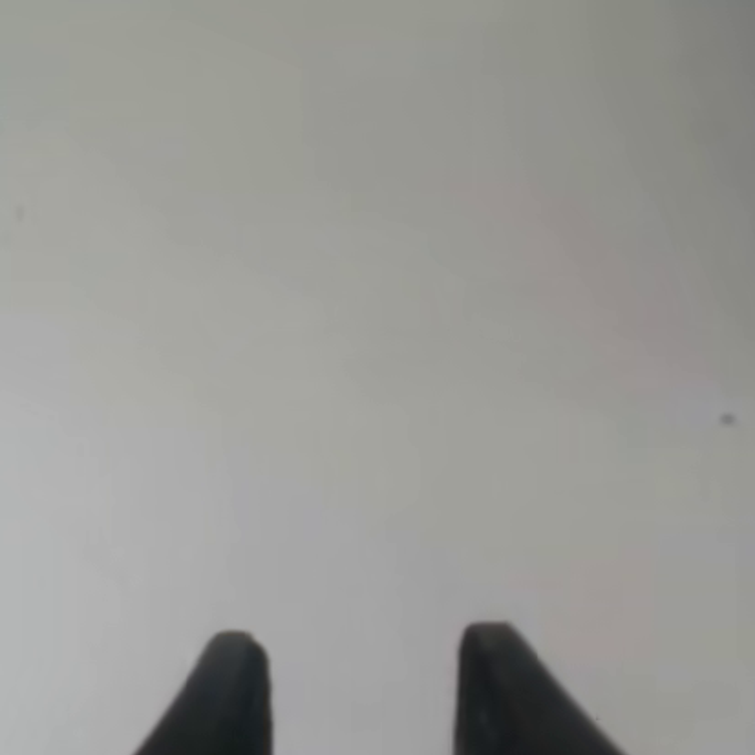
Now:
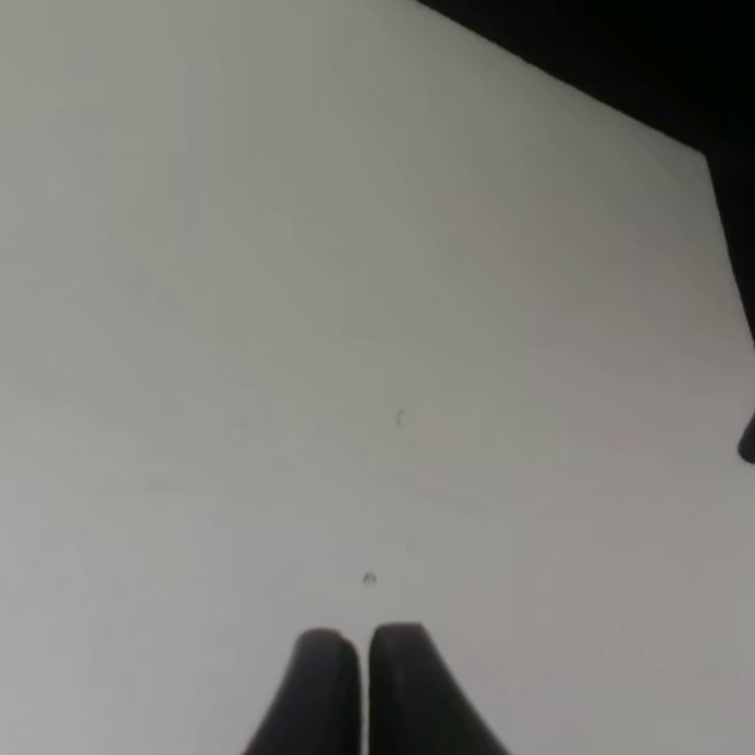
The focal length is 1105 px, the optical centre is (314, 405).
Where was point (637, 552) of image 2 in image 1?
out of view
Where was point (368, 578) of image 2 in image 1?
[729, 425]
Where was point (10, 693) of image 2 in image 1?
[360, 474]
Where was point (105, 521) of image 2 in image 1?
[477, 327]
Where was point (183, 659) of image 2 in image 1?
[527, 472]
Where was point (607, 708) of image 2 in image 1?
out of view
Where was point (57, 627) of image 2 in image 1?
[414, 421]
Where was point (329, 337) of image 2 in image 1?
[742, 171]
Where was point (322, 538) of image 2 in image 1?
[690, 377]
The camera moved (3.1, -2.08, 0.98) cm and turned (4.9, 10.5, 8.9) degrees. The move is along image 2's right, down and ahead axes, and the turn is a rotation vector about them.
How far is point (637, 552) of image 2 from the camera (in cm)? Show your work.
In image 1: out of view, so can't triangulate
Estimated depth ≈ 22.5 cm
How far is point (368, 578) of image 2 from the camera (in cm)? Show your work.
In image 1: (729, 425)
Lens distortion: small
With the camera's turn undone = (729, 425) rotated by (-4.9, -10.5, -8.9) degrees = (517, 470)
Parallax in x = 517 − 368 = 149 px
Pixels from centre = 517 − 314 = 203 px
Depth = (focal length × move right − pixels from centre × move ahead) ÷ parallax = (1105 × 3.1 − 203 × 0.98) ÷ 149 = (3425.5 − 198.94) ÷ 149 = 3226.56 ÷ 149 = 21.7 cm
